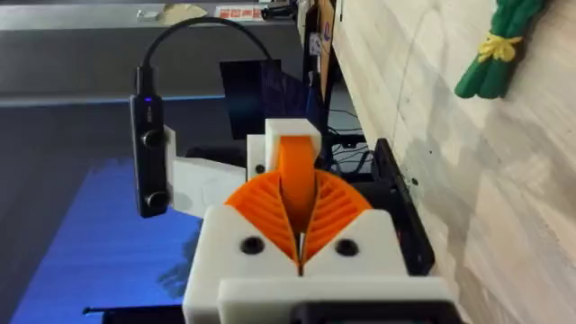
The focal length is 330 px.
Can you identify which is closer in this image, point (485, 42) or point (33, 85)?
point (485, 42)

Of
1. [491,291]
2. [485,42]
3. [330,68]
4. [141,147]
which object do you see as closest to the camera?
[485,42]

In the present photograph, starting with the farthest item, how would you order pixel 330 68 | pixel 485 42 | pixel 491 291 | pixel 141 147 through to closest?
1. pixel 330 68
2. pixel 141 147
3. pixel 491 291
4. pixel 485 42

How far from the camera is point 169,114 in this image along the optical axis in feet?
10.867

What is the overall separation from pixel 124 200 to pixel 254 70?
1.621m

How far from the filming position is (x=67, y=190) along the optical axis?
269.1 centimetres

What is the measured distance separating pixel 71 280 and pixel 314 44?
2.250m

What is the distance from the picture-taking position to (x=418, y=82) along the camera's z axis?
0.374 meters

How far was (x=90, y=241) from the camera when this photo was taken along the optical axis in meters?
2.426

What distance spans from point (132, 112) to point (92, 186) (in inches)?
111.91

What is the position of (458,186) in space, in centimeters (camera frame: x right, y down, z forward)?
(15.4, 2.7, 30.5)

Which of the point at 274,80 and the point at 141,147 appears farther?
the point at 274,80

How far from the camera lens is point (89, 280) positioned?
226.4 centimetres

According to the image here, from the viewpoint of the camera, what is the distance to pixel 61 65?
3135 mm

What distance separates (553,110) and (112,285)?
2.636 meters

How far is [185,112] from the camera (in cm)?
333.2

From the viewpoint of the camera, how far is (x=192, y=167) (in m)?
0.321

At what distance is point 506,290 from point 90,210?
293.7cm

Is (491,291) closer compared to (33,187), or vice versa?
(491,291)

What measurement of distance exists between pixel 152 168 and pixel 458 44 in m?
0.317

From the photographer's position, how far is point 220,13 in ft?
9.988

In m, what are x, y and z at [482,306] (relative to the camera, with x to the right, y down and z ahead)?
(0.161, 0.126, 0.276)

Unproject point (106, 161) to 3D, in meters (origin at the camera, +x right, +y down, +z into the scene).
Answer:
(-1.623, 0.038, 2.881)
